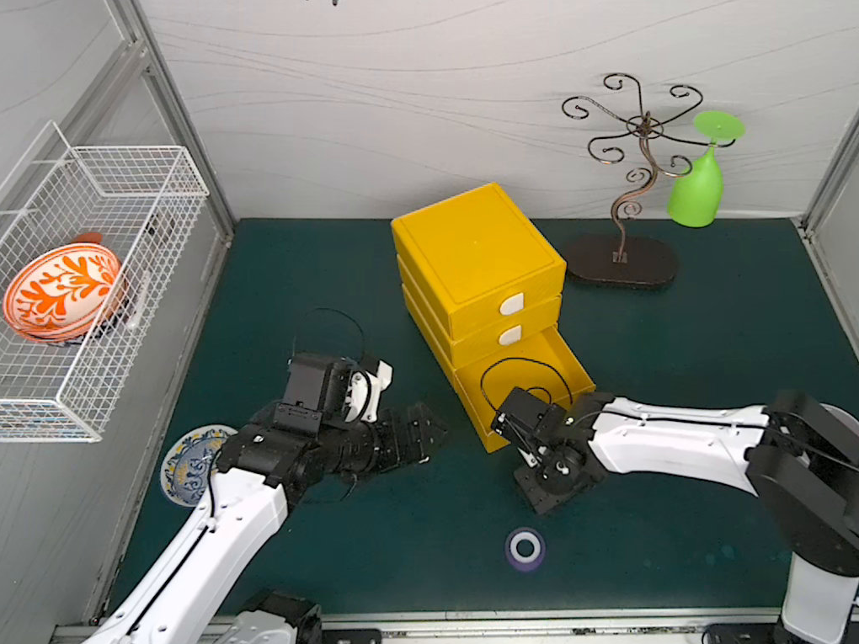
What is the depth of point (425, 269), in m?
0.876
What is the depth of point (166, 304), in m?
0.714
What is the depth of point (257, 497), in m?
0.532
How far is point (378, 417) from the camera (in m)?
0.720
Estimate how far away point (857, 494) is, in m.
0.488
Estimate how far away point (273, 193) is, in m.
1.217
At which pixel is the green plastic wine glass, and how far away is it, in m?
(694, 198), 0.976 m
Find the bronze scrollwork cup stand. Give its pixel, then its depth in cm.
(615, 260), 115.8 cm
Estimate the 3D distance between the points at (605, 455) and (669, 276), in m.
0.583
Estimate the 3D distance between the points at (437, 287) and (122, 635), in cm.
52.1
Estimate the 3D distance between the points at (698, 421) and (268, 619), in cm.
48.3
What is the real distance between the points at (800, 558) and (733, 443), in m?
0.107
